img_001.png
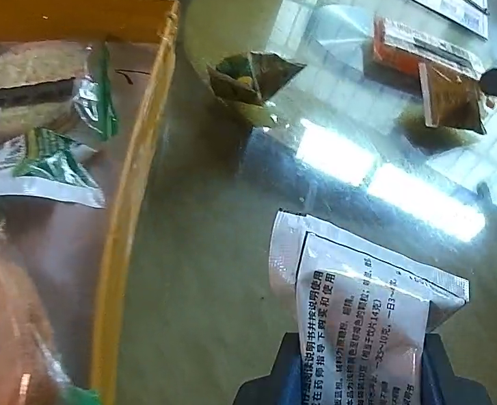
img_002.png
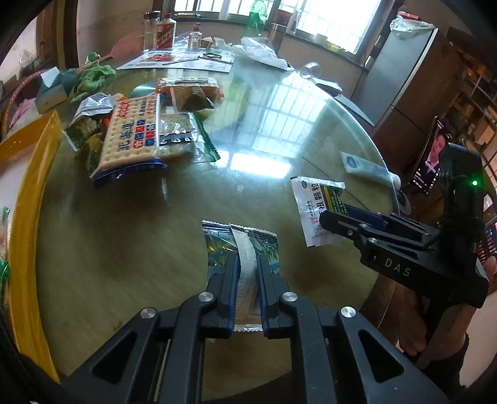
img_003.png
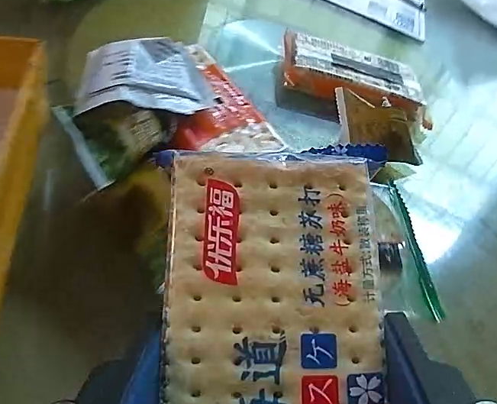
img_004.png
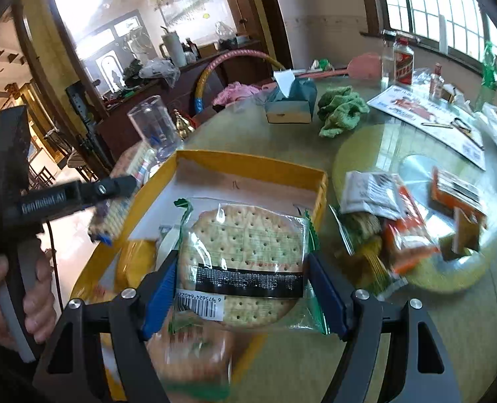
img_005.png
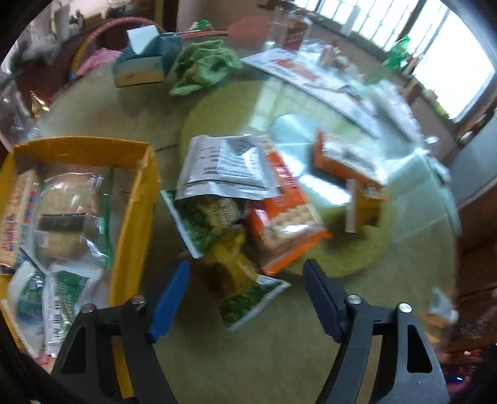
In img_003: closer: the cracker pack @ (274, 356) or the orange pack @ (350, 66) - The cracker pack.
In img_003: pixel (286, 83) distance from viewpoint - 12.7 inches.
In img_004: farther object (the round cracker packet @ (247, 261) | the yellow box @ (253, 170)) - The yellow box.
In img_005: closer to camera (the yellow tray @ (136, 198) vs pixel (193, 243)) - The yellow tray @ (136, 198).
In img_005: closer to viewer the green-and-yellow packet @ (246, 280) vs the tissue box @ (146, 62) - The green-and-yellow packet.
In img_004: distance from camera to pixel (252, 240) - 4.3 inches.
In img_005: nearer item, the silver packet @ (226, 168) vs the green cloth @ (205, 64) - The silver packet.
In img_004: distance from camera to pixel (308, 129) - 13.5 inches.
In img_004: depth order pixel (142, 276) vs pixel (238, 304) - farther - Pixel (142, 276).
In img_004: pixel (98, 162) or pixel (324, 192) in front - Pixel (324, 192).
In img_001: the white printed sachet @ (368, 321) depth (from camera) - 4.1 inches.
